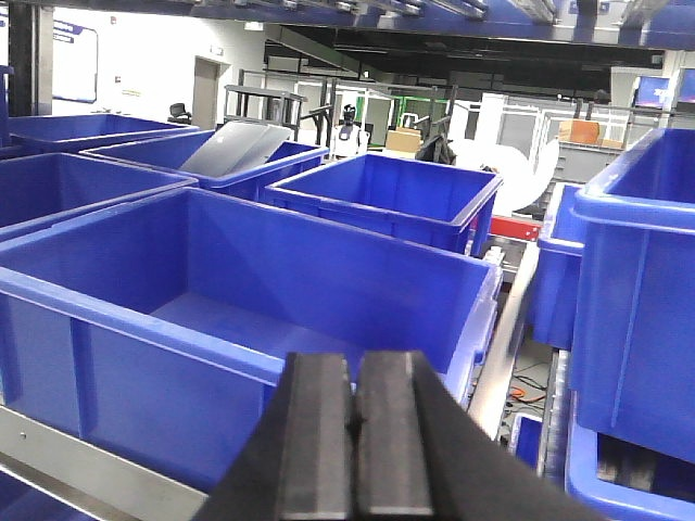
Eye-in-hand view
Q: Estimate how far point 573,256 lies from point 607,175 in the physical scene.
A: Roughly 34.0 cm in a straight line.
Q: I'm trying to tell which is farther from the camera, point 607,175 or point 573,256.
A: That would be point 573,256.
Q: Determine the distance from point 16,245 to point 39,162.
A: Somewhere around 47.5 cm.
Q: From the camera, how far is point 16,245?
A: Its depth is about 53.7 cm.
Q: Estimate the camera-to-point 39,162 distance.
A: Close to 94.0 cm.
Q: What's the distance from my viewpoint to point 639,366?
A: Somewhere near 36.7 cm.
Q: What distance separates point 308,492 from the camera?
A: Looks like 7.3 cm.
